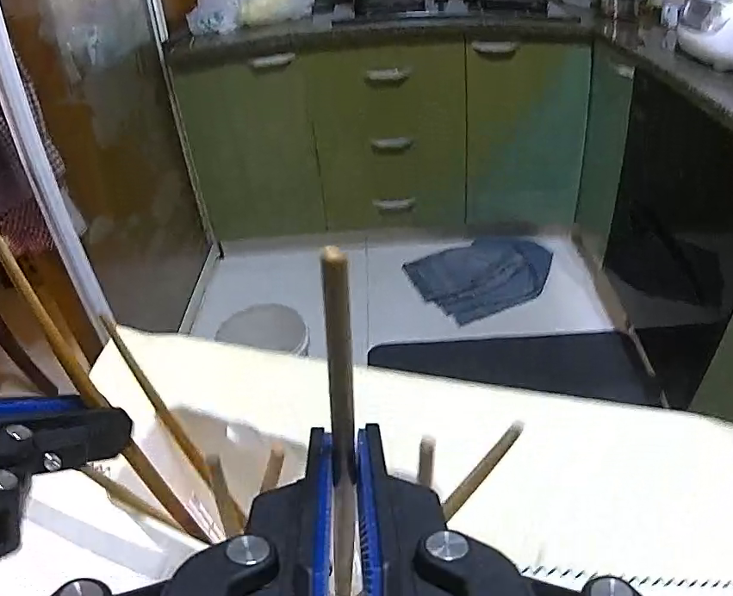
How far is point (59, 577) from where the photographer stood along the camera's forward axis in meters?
0.320

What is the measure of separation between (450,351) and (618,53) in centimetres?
97.3

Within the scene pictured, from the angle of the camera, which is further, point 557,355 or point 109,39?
point 557,355

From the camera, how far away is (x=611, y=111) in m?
1.352

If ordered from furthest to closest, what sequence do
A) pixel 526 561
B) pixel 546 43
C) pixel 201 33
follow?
pixel 201 33, pixel 546 43, pixel 526 561

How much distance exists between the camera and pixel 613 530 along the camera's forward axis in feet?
1.093

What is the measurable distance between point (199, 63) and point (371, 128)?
571 millimetres

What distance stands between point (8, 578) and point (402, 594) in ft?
1.392

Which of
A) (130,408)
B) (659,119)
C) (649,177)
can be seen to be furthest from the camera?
(649,177)

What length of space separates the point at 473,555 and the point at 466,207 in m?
1.776

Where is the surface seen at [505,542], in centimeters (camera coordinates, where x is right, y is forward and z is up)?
(10.0, 33.8, -17.0)

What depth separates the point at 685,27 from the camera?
1.039 m

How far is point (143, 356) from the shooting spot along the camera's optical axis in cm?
51.6

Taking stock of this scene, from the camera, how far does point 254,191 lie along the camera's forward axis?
175.7 centimetres

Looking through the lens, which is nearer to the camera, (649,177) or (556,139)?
(649,177)

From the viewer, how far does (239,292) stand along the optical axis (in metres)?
1.774

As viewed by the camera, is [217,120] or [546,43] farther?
[217,120]

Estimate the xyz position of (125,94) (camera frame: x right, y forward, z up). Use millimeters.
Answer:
(-635, 1245, 552)

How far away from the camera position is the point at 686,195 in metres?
1.017

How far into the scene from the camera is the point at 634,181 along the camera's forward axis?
1285 mm

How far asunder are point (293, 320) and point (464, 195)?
30.55 inches

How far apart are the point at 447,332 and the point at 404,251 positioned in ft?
1.423

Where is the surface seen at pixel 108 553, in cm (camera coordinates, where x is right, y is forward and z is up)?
(-19.7, 34.1, -19.7)
